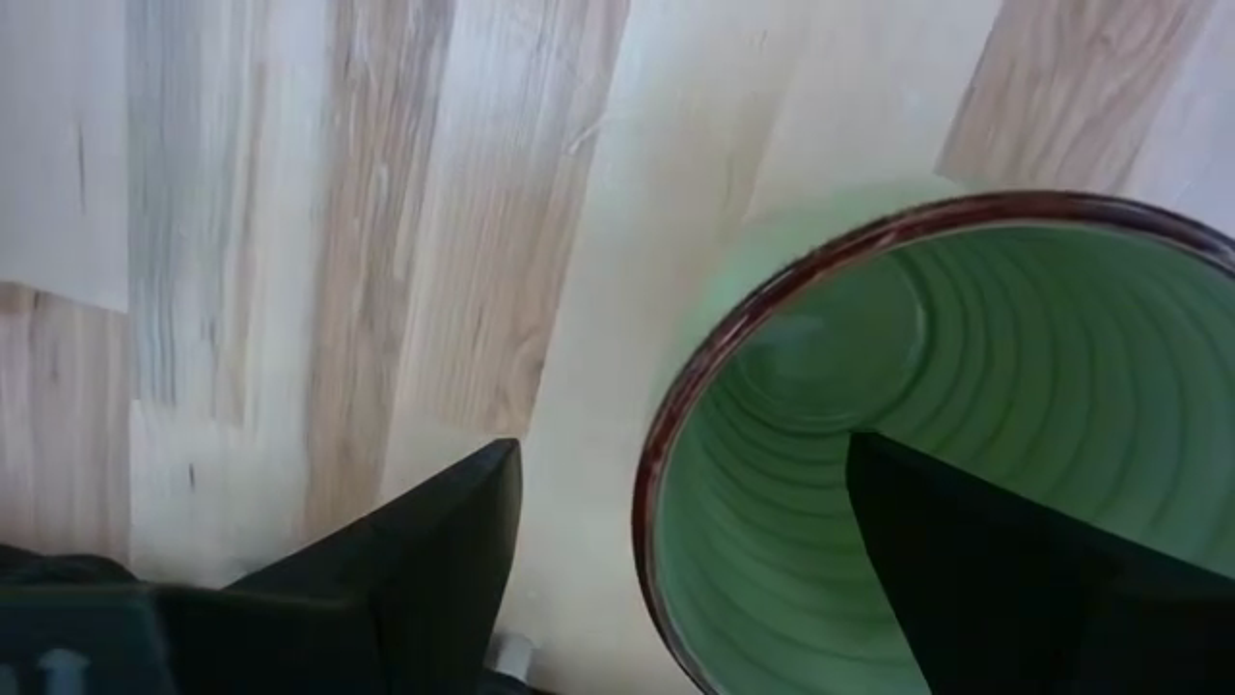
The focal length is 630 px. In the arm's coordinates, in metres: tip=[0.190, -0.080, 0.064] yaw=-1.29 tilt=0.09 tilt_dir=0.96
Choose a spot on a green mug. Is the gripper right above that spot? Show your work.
Green mug: pixel (898, 336)
Where the gripper would land: (674, 348)
Error right in the image ≈ 0.060 m
Error up in the image ≈ 0.007 m
Image right, in the arm's axes = (cos(yaw), sin(yaw)) = (cos(-1.29), sin(-1.29)) = (0.277, -0.961)
Image up, in the arm's axes = (-sin(yaw), cos(yaw)) = (0.961, 0.277)
Move = error right × image right + error up × image up = 0.060 × (0.277, -0.961) + 0.007 × (0.961, 0.277) = (0.023, -0.056) m
Goal = tip + move = (0.190, -0.080) + (0.023, -0.056) = (0.213, -0.136) m
Length of the move = √(0.023² + (-0.056)²) = 0.061 m
Lined up (within 0.02 m)? 0.061 ≥ 0.02, so no
